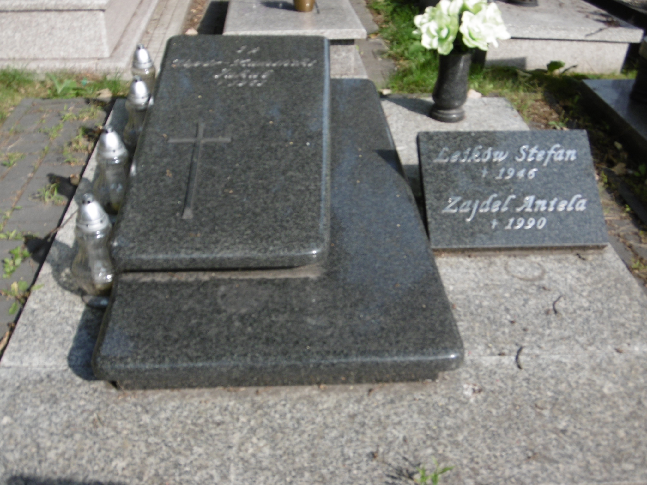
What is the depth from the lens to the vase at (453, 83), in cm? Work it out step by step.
Opposite edges: (453, 52), (445, 122)
Physical size across the view ≈ 29.6 cm
Apparent size = √((453 − 445)² + (122 − 52)²) = 70 px
Focal length ≈ 710 px
Depth = focal length × physical size ÷ apparent size = 710 × 29.6 ÷ 70 = 300.2 cm
